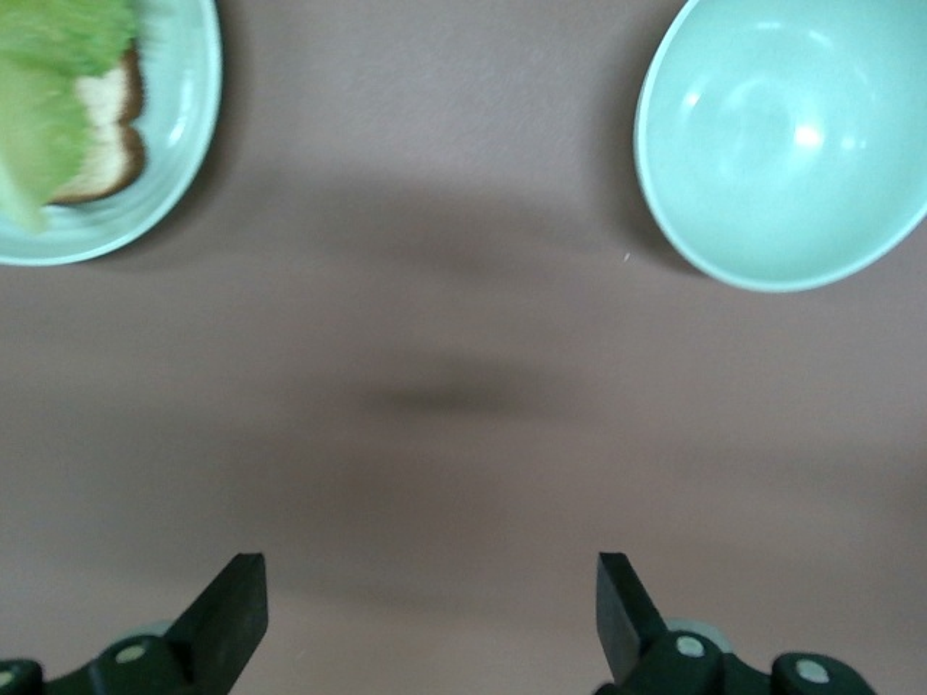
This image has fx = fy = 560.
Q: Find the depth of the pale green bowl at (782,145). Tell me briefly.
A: Estimated at 263 mm.
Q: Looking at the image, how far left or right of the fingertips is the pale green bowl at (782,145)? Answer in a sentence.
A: I'd say 159 mm right.
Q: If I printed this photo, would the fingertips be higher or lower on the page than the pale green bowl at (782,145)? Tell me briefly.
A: In the photo, the fingertips appear lower than the pale green bowl at (782,145).
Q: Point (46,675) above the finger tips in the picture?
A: No.
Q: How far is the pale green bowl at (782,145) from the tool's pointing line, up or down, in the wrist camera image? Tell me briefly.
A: Should be 152 mm up.
